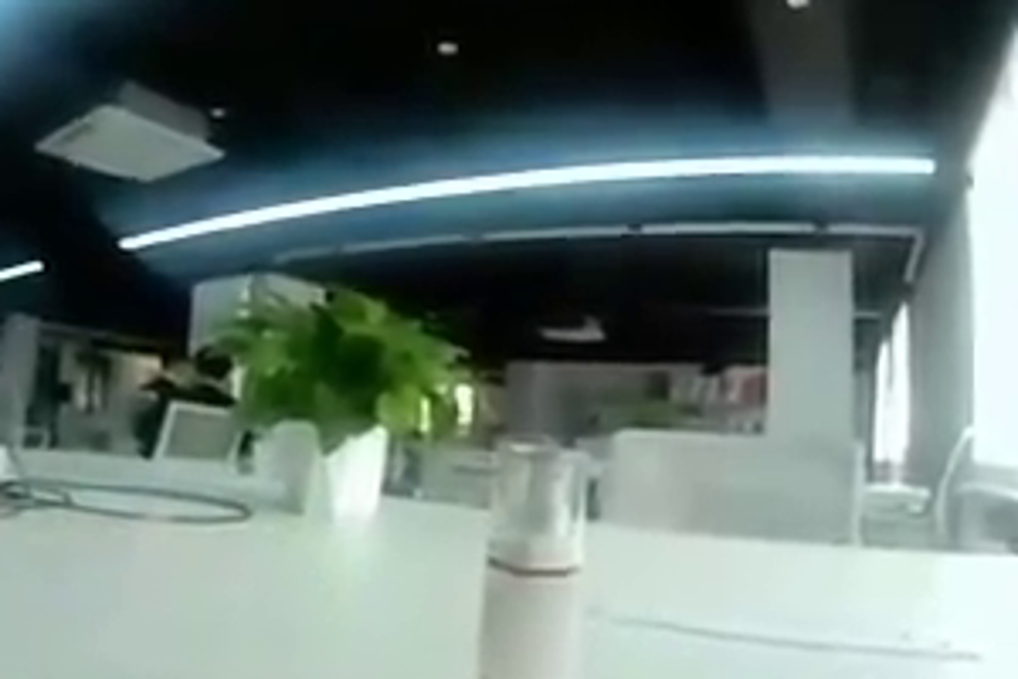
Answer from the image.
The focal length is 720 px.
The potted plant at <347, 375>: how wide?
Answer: About 269 millimeters
